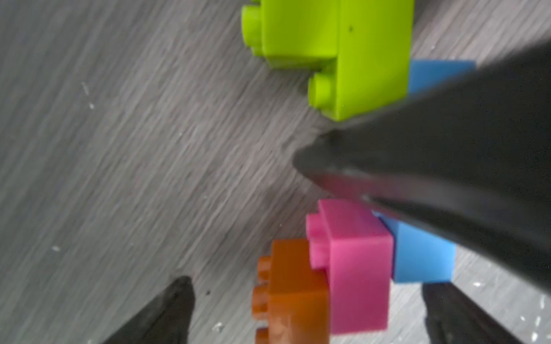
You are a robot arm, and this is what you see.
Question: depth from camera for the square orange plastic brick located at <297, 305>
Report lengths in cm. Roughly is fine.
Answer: Estimated at 7 centimetres.

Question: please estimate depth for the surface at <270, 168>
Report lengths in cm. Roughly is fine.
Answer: That's 10 centimetres.

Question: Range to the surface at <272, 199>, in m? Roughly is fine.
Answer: It's roughly 0.10 metres from the lens.

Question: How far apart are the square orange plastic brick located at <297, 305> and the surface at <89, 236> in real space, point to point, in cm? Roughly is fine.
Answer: Looks like 9 centimetres.

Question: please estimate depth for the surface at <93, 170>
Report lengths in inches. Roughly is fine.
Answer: That's 4 inches.

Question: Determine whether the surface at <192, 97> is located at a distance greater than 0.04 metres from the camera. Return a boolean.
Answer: true

